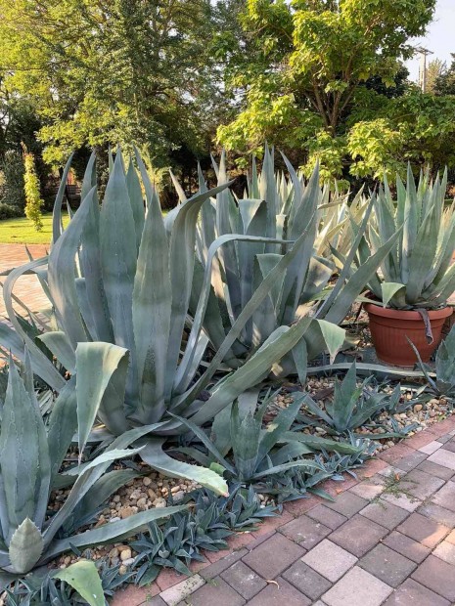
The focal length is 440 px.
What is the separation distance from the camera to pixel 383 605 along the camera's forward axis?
1217mm

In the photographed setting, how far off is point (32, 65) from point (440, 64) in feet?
82.2

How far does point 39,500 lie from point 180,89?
17.4 m

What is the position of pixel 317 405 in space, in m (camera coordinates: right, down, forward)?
(0.45, 0.51, 2.23)

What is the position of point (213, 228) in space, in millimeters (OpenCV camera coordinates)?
(-78, -428, 2531)

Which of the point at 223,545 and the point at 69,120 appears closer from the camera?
the point at 223,545

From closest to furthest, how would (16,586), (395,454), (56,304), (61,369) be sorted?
(16,586), (56,304), (395,454), (61,369)

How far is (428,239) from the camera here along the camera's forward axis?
2605mm

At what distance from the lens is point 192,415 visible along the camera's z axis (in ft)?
6.21

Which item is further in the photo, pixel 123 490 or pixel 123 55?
pixel 123 55

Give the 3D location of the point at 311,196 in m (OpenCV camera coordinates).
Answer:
(0.43, -0.54, 2.25)

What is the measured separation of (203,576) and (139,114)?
51.9 feet

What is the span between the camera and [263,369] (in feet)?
5.46

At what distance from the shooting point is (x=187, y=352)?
6.30ft

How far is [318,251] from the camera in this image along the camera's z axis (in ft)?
9.88

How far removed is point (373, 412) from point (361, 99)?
355 inches

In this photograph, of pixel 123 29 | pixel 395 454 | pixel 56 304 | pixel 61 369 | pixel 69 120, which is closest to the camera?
pixel 56 304

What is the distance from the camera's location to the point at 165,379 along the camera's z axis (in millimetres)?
1800

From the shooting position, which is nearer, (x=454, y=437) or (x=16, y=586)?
(x=16, y=586)

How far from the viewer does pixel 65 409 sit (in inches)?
58.6

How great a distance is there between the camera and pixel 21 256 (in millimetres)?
9078

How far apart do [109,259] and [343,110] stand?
34.8ft

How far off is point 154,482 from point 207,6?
16.2 meters
